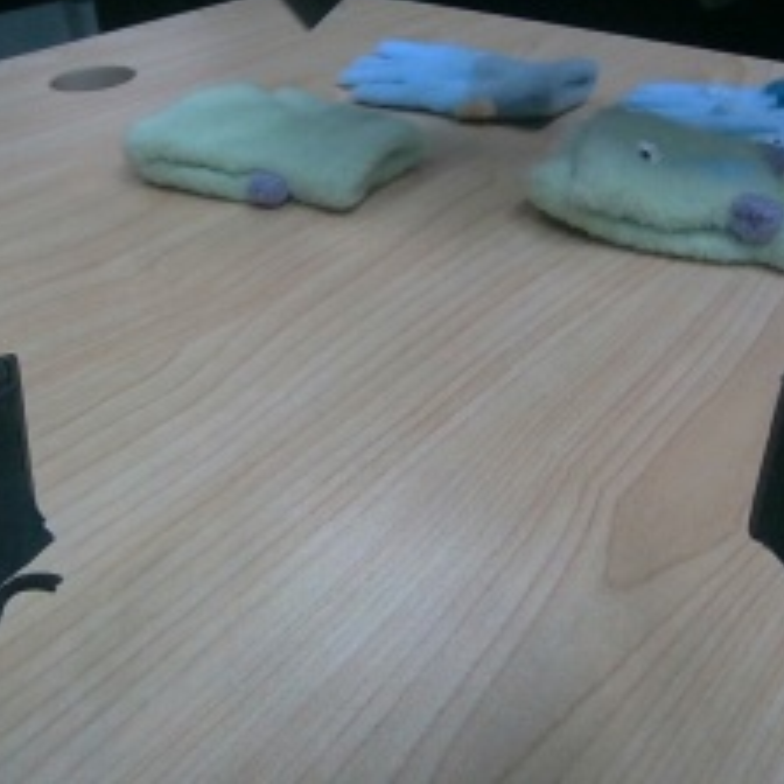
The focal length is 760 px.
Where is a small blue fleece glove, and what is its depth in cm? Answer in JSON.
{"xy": [474, 85], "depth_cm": 36.8}
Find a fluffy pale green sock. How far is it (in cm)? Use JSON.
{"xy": [257, 145], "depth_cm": 29.9}
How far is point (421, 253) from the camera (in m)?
0.261
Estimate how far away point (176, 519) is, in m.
0.170
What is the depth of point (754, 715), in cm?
13.0
